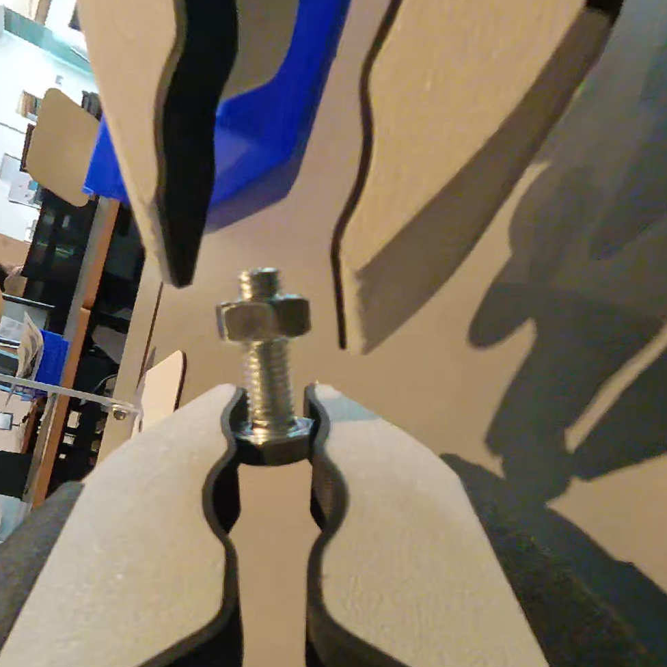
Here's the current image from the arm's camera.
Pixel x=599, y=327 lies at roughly 132 mm from the camera.
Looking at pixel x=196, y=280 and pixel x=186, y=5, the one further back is pixel x=196, y=280.
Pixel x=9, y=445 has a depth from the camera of 3045 mm.
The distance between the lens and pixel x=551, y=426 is 132 mm.
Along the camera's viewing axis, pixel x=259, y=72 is 137 mm out.
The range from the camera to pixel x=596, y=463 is 119 mm.
